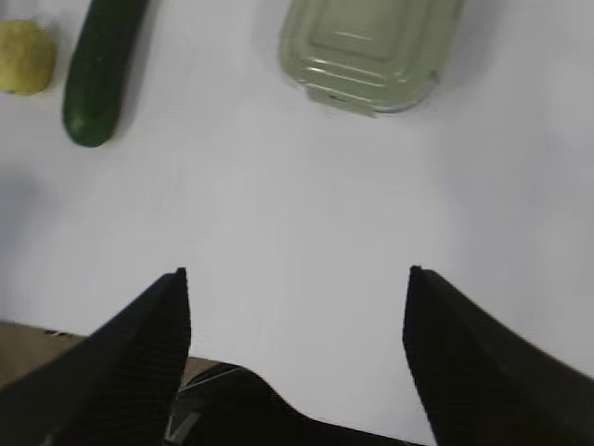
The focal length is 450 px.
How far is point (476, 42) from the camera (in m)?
0.320
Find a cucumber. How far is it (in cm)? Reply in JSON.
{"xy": [96, 81], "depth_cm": 37.4}
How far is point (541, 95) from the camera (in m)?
0.302
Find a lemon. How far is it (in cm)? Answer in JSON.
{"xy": [28, 46], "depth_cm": 40.3}
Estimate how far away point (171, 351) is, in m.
0.105
